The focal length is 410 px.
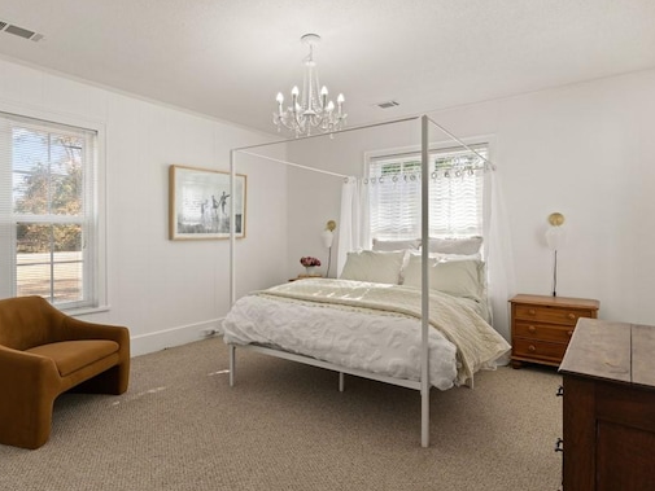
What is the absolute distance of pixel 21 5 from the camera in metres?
2.36

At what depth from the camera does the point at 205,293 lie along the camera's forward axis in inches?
188

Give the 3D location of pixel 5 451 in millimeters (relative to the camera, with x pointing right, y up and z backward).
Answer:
(-1807, -1157, -2253)

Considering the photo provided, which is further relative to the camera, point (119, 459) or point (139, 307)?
point (139, 307)

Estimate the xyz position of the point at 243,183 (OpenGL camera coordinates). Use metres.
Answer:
(-1.06, 0.78, -5.14)

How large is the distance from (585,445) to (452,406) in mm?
1697

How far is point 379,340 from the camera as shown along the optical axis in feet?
8.44

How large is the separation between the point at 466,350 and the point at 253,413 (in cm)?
146

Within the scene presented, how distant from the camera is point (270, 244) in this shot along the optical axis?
5.64m

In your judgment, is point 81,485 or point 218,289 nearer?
point 81,485

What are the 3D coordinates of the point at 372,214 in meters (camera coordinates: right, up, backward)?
(0.53, 0.37, -4.89)

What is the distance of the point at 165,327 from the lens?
4.35 meters

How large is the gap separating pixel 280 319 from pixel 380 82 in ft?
7.35

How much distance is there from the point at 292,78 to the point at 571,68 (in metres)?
2.29

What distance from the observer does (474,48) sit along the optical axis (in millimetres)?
3004

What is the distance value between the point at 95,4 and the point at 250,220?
10.4ft

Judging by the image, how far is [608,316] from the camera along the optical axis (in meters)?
3.73

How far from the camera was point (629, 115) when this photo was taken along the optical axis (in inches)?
142

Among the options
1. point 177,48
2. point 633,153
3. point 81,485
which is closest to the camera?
point 81,485

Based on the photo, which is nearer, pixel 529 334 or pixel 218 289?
pixel 529 334

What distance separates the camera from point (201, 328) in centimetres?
471

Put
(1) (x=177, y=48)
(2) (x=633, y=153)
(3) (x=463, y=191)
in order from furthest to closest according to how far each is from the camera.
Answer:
(3) (x=463, y=191) → (2) (x=633, y=153) → (1) (x=177, y=48)

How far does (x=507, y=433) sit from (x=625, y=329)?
1.02m
